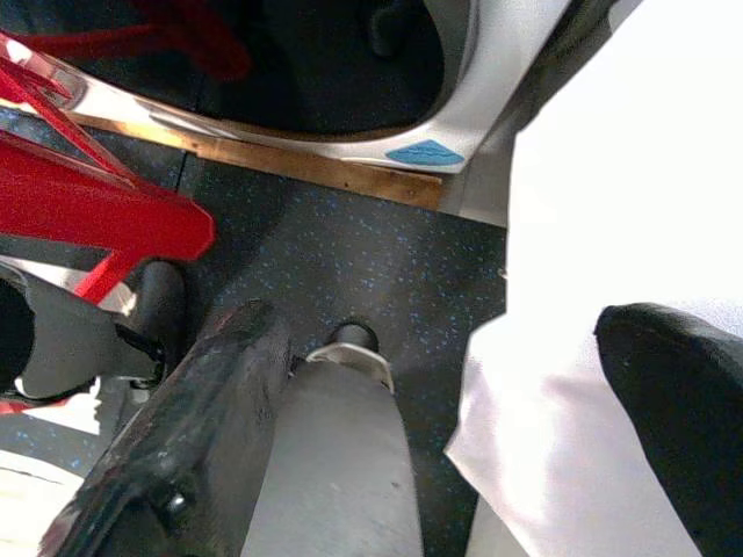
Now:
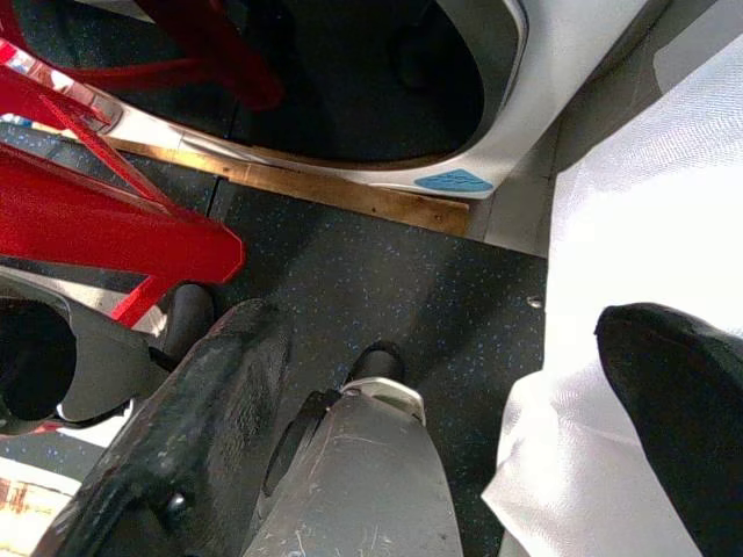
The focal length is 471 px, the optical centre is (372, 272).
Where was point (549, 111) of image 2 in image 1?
[514, 77]
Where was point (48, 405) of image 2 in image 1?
[4, 380]
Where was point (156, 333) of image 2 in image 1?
[125, 312]
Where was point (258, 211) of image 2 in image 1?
[228, 187]
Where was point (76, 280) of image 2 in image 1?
[41, 259]
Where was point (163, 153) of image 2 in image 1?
[128, 129]
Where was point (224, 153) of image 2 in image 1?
[193, 129]
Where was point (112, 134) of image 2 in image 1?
[75, 109]
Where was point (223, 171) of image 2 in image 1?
[191, 146]
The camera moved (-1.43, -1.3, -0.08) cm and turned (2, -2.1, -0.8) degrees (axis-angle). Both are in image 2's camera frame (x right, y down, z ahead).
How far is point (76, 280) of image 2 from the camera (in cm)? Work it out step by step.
In image 1: (41, 259)
Lens distortion: small
Corrected for the turn = (41, 259) rotated by (-2, 2.1, 0.8) degrees = (66, 271)
Shift in x = 66 − 76 = -10 px
Pixels from centre = 66 − 372 = -306 px
Depth = (focal length × move right − pixels from centre × move ahead) / shift = (471 × (-1.43) − (-306) × (-0.08)) / (-10) = (-673.53 − 24.48) / (-10) = -698.01 / (-10) = 69.8 cm
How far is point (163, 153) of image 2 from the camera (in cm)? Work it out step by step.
In image 1: (128, 129)
Lens distortion: small
Corrected for the turn = (128, 129) rotated by (-2, 2.1, 0.8) degrees = (154, 146)
Shift in x = 154 − 163 = -9 px, too small to triangulate
Estimated depth ≈ 76.2 cm
